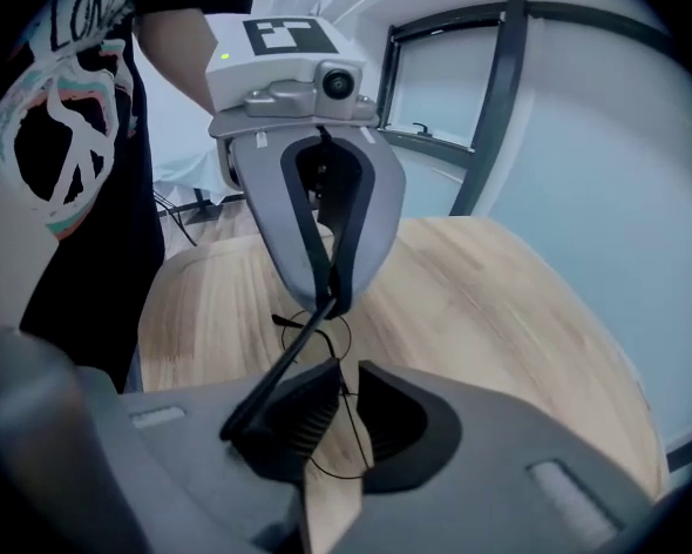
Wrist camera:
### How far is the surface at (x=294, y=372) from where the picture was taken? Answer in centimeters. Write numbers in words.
seven centimetres

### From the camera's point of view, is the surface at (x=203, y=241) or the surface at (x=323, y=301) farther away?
the surface at (x=203, y=241)

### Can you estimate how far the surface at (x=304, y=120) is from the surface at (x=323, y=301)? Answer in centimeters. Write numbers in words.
thirteen centimetres

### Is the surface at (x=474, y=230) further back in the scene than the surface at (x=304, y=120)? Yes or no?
yes

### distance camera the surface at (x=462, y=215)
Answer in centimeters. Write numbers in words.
seventy-eight centimetres

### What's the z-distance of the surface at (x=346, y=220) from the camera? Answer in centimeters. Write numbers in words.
nine centimetres

